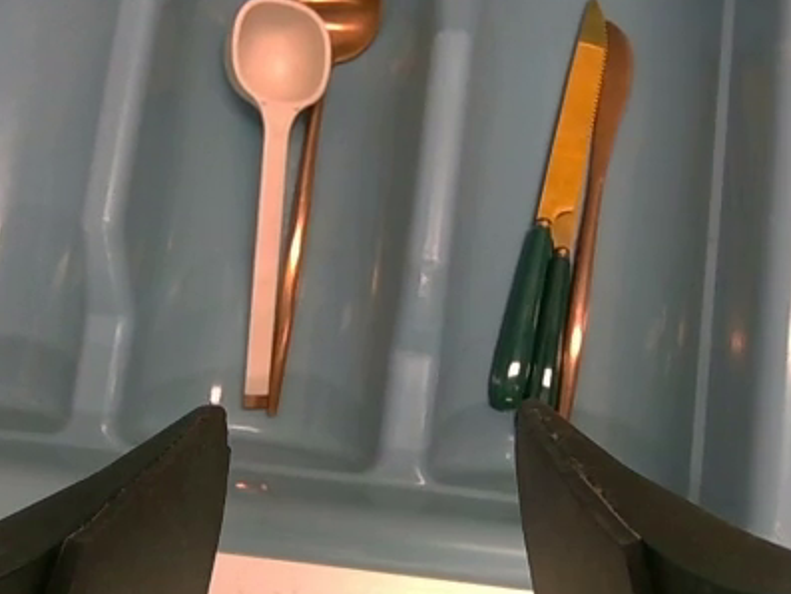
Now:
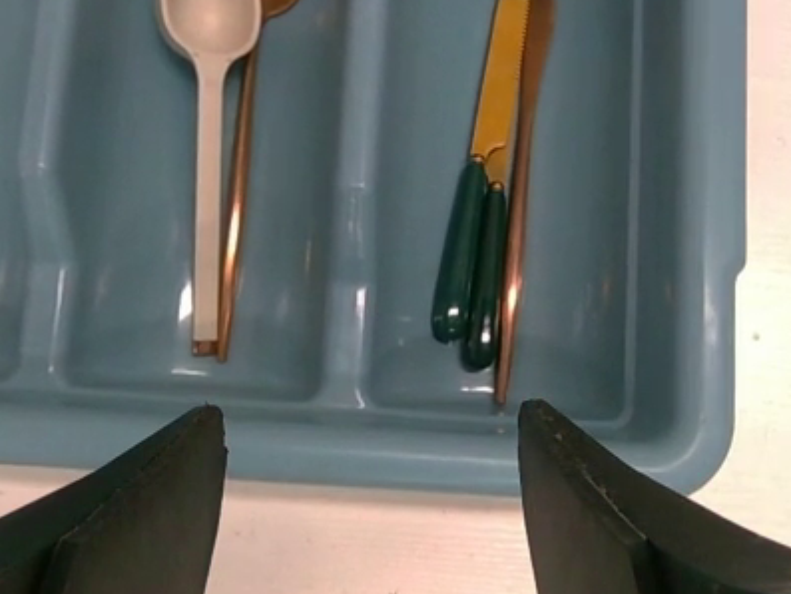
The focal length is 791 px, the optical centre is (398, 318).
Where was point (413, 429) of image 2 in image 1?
[476, 516]
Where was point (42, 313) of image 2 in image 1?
[97, 366]
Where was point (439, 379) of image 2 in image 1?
[494, 448]
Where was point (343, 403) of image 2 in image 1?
[401, 479]
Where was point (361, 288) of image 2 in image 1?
[425, 357]
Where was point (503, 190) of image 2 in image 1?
[568, 255]
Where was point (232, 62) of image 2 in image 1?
[299, 111]
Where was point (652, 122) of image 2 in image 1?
[736, 205]
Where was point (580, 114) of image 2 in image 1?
[653, 181]
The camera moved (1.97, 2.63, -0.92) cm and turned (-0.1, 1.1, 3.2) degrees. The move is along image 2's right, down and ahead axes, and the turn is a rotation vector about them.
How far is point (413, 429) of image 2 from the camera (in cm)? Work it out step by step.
In image 1: (476, 516)
Lens distortion: small
With the camera's turn undone = (476, 516) rotated by (0.1, -1.1, -3.2) degrees = (472, 510)
Parallax in y = 510 - 429 = 81 px
Pixels from centre = 510 - 318 = 192 px
Depth = (focal length * move down - pixels from centre * move ahead) / parallax = (791 * 2.63 - 192 * (-0.92)) / 81 = (2080.33 - (-176.64)) / 81 = 2256.97 / 81 = 27.9 cm
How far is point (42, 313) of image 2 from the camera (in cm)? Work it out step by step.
In image 1: (97, 366)
Lens distortion: small
With the camera's turn undone = (97, 366) rotated by (0.1, -1.1, -3.2) degrees = (83, 382)
Parallax in y = 382 - 313 = 69 px
Pixels from centre = 382 - 318 = 64 px
Depth = (focal length * move down - pixels from centre * move ahead) / parallax = (791 * 2.63 - 64 * (-0.92)) / 69 = (2080.33 - (-58.88)) / 69 = 2139.21 / 69 = 31.0 cm
